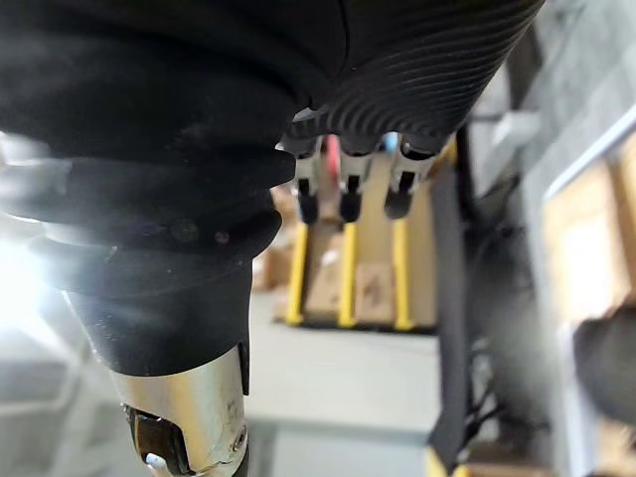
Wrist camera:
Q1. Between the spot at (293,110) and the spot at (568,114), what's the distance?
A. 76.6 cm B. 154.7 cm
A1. B

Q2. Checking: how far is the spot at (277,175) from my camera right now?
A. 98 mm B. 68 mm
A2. B

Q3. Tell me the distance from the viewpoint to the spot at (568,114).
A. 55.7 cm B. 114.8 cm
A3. B

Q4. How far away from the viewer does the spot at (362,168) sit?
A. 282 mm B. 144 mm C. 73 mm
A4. B

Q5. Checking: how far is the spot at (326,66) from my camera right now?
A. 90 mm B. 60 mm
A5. B

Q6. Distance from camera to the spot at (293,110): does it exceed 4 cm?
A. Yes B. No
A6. A

